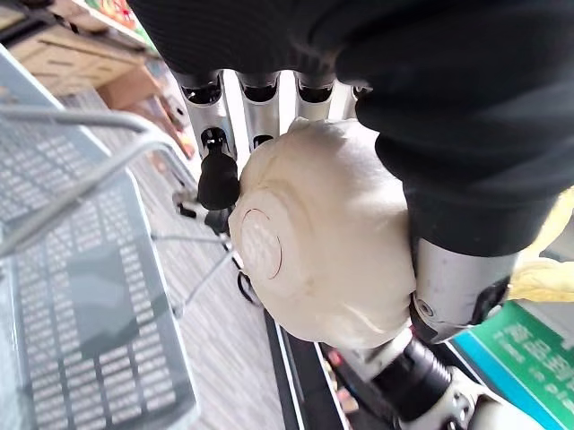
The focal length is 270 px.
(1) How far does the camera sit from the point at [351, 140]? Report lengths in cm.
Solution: That's 9.4 centimeters.
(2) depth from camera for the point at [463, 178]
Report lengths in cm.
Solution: Around 5.5 centimeters.
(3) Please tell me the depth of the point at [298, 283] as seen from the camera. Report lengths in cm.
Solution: The depth is 10.1 centimeters.
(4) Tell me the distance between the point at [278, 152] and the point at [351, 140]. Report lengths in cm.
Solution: approx 2.8 centimeters
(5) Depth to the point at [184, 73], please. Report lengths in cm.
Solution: About 9.4 centimeters from the camera.
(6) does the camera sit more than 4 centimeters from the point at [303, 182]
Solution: yes
